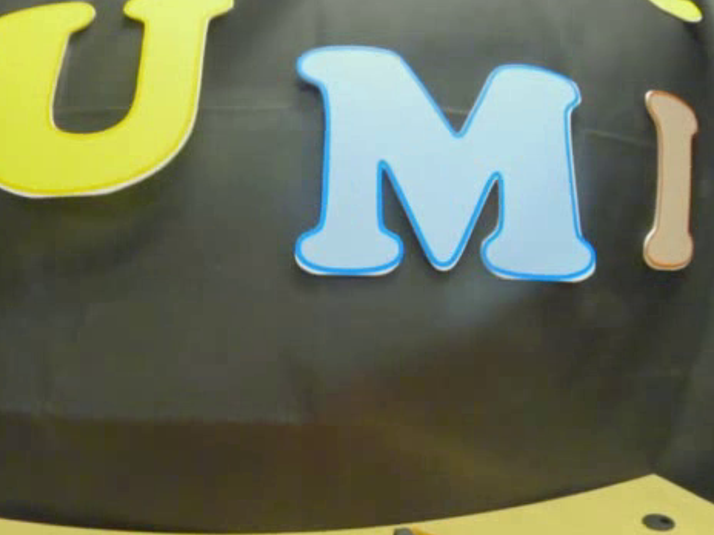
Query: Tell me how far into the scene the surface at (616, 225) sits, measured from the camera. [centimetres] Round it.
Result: Around 66 cm
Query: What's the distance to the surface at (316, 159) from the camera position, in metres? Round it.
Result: Around 0.60 m
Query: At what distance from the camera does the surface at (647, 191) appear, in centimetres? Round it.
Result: Around 68 cm
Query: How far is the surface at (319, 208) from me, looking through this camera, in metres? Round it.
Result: Around 0.59 m
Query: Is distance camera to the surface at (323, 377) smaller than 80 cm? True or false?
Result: True
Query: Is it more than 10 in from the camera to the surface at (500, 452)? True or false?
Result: True
